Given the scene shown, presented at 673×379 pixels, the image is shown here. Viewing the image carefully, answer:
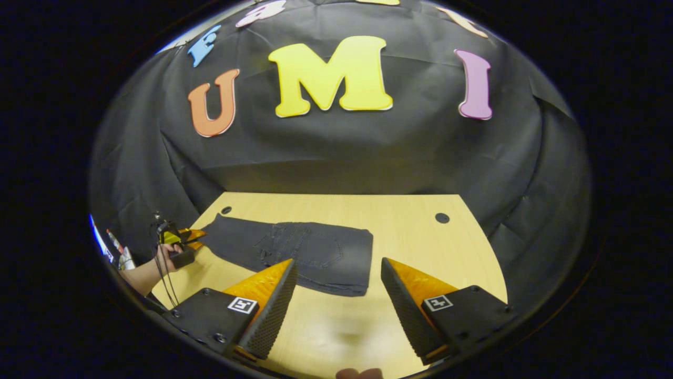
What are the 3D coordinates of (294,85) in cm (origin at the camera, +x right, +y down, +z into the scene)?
(-13.1, -36.9, 39.5)

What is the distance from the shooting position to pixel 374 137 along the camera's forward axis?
0.480 meters

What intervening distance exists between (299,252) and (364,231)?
0.640 feet

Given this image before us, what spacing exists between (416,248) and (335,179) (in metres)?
0.383

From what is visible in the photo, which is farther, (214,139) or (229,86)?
(214,139)

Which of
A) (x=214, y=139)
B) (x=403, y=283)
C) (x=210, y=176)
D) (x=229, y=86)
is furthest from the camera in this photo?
(x=210, y=176)

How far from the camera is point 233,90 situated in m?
0.394

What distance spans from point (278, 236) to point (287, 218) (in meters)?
0.122

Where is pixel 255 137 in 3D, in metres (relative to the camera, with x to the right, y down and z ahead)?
(-0.288, -0.225, 0.512)

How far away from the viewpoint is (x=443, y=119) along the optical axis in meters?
0.404

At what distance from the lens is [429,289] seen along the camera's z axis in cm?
8.4

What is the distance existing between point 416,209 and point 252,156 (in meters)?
0.649

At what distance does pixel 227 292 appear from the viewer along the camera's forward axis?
75mm

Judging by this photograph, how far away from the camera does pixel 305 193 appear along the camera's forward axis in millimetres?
682

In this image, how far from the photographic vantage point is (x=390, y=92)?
38.6 cm

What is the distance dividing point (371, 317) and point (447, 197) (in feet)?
1.919

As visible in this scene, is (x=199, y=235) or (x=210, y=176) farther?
(x=210, y=176)

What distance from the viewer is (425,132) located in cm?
44.6

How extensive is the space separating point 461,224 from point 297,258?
54.8 centimetres

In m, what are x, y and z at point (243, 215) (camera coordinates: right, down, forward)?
(-0.372, 0.095, 0.584)

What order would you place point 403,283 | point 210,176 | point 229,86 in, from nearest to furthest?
point 403,283 < point 229,86 < point 210,176

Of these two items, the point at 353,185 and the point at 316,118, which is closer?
the point at 316,118

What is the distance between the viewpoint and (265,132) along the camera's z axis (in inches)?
19.73
